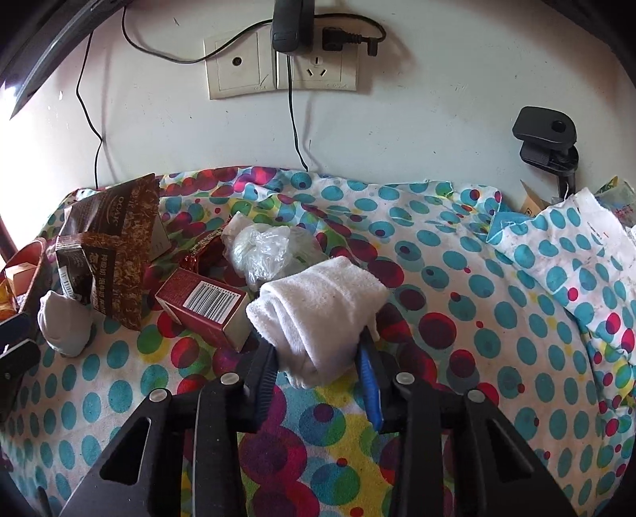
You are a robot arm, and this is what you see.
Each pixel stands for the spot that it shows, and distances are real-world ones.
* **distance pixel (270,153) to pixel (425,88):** 7.9 inches
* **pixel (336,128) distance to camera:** 9.6 inches
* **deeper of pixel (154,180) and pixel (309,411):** pixel (154,180)
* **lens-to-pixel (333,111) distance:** 9.0 inches
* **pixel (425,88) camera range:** 7.5 inches
